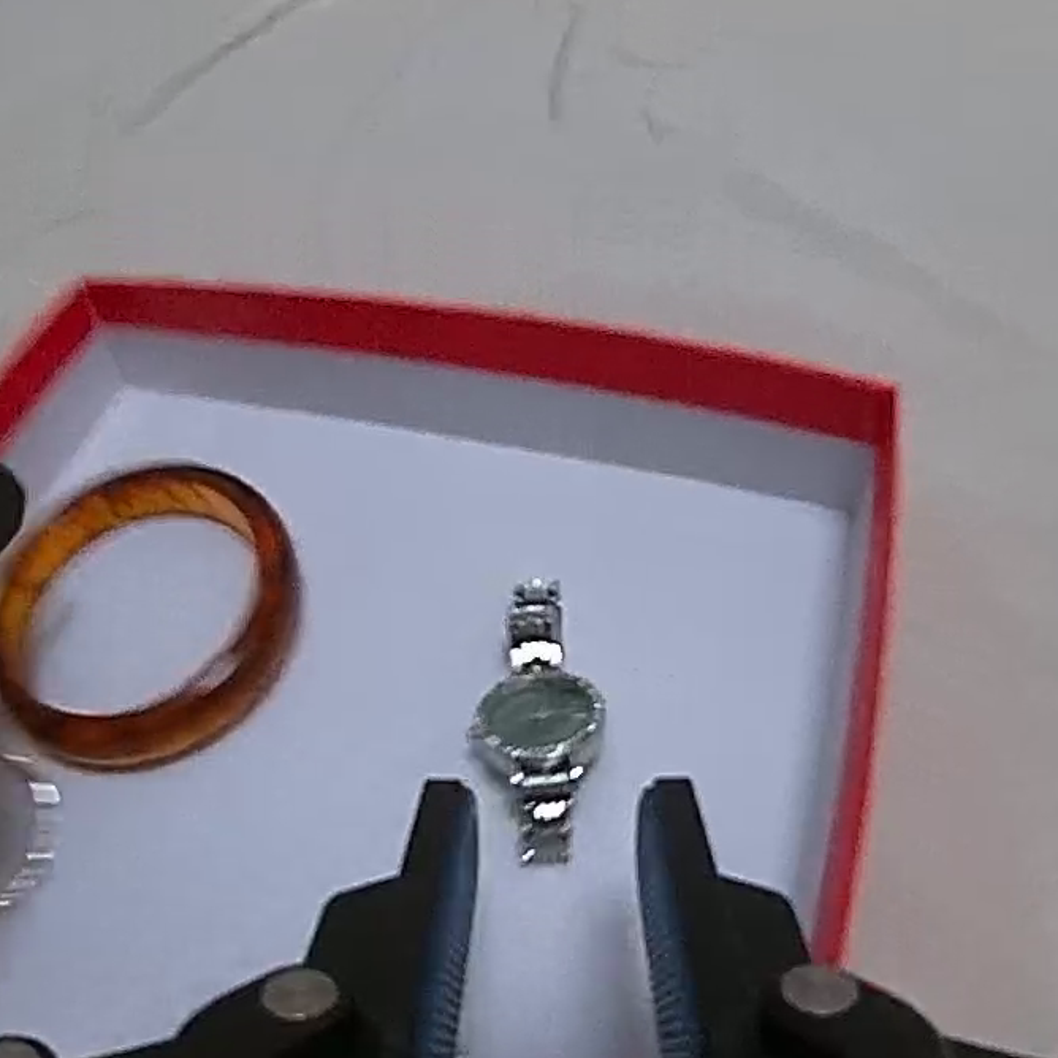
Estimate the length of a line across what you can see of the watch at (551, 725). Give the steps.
True span ≈ 2.4 cm
Opposite edges: (479, 706), (599, 738)
Span in the image = √((599 - 479)² + (738 - 706)²) = 124 px
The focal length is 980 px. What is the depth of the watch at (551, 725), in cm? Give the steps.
Depth = focal length · true span / span in the image = 980 · 2.4 / 124 = 19.0 cm
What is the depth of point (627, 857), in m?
0.169
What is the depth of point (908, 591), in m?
0.207
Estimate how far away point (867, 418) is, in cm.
19.3
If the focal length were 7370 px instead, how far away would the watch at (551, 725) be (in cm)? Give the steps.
Depth = focal length · true span / span in the image = 7370 · 2.4 / 124 = 142.6 cm
